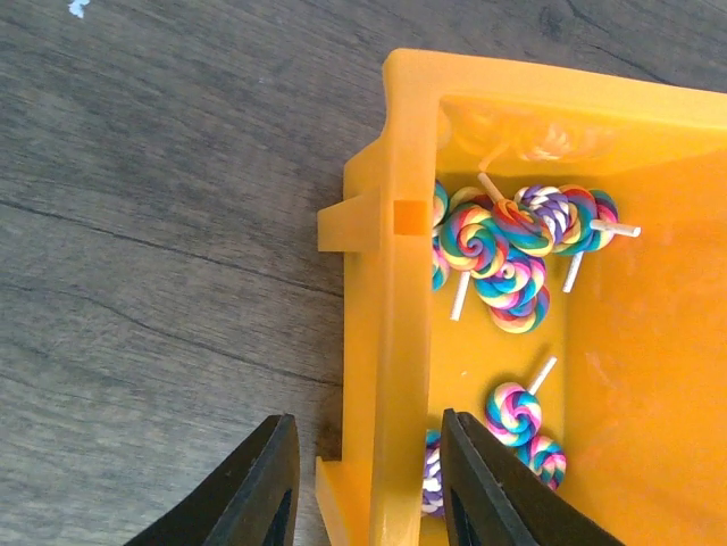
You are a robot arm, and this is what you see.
<question>depth of pixel [695, 370]
Measure in centimeters. Just the number.</question>
<answer>14.1</answer>
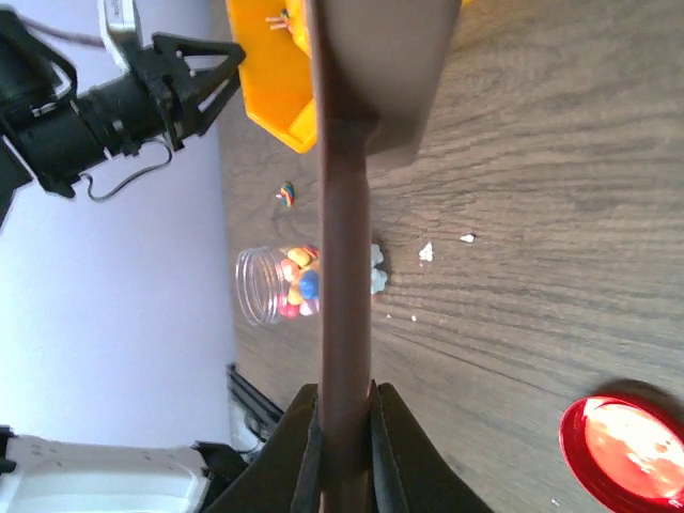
<question>depth of pixel [374, 288]
Measure in centimeters. Just the number.</question>
<answer>37.2</answer>
